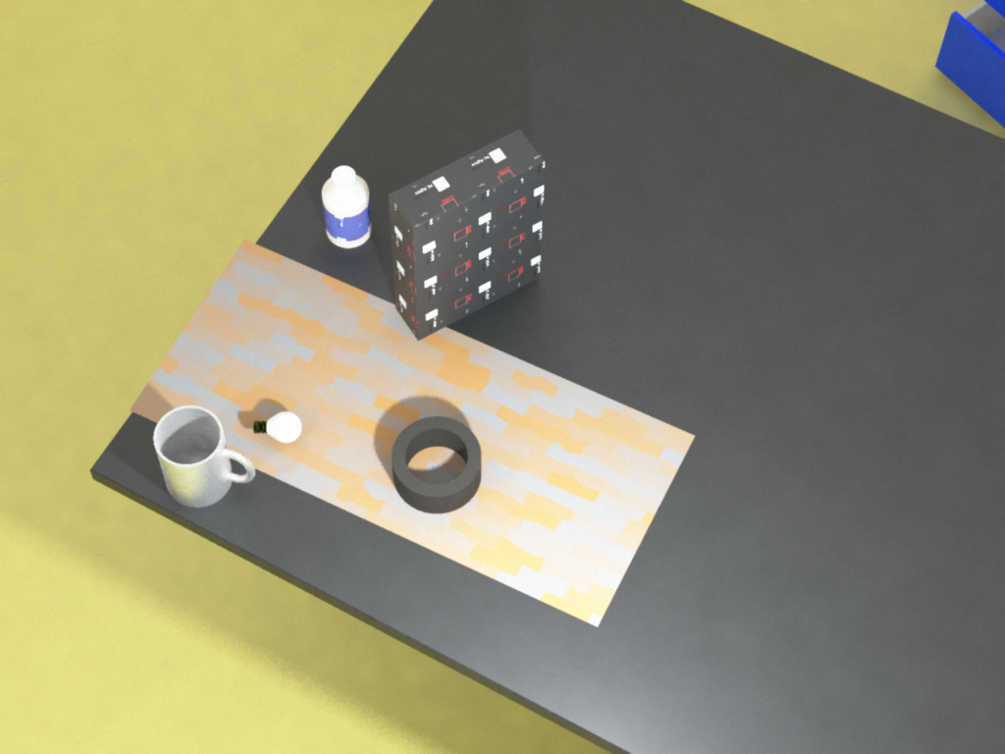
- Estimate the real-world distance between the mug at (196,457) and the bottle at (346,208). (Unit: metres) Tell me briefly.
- My estimate is 0.37 m.
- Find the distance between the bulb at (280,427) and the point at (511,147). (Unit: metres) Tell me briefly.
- 0.44 m
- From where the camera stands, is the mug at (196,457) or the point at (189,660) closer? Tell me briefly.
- The nearer one is the mug at (196,457).
